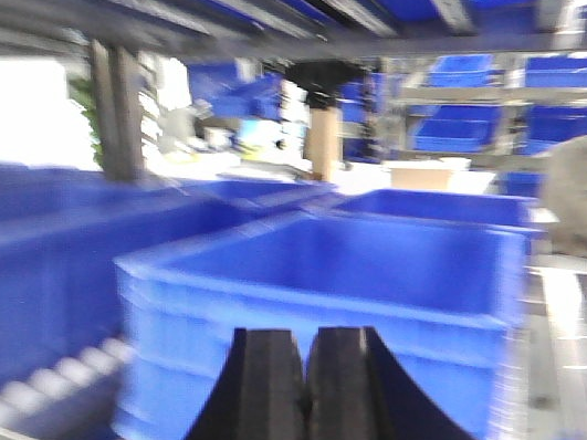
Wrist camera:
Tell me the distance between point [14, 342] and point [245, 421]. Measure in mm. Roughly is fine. 565 millimetres
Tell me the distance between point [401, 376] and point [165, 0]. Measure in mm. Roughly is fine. 928 millimetres
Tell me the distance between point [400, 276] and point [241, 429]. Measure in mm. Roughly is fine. 713 millimetres
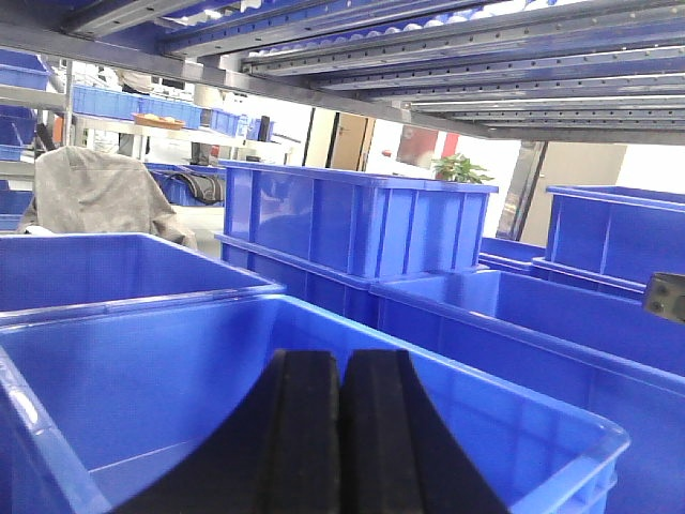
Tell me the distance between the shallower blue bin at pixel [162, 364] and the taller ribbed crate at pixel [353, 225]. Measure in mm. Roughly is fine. 358 millimetres
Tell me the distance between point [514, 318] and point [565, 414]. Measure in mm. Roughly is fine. 566 millimetres
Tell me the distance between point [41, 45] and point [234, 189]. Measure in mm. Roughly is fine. 367 millimetres
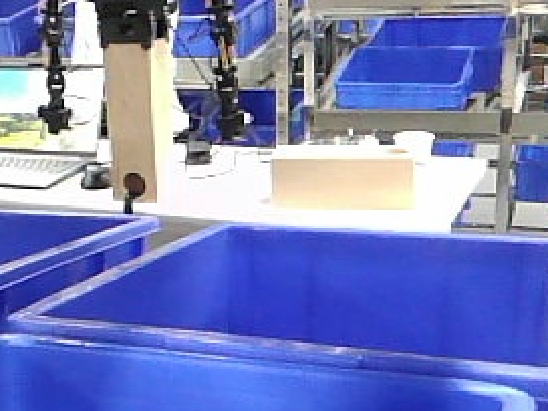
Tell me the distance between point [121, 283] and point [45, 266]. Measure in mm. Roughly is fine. 142 millimetres
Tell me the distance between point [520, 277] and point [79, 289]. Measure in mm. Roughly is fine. 406 millimetres
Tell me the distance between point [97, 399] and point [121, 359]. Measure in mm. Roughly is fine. 32 millimetres
